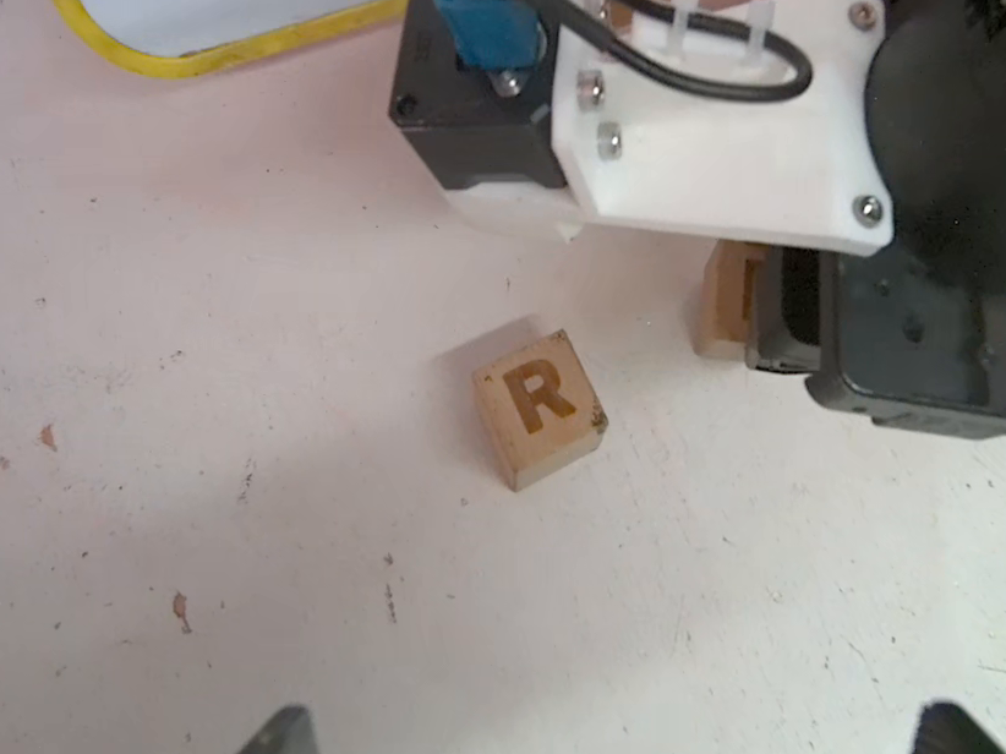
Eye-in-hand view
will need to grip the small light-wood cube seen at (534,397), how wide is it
about 3.1 centimetres
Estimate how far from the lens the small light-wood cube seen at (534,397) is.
about 23.0 centimetres
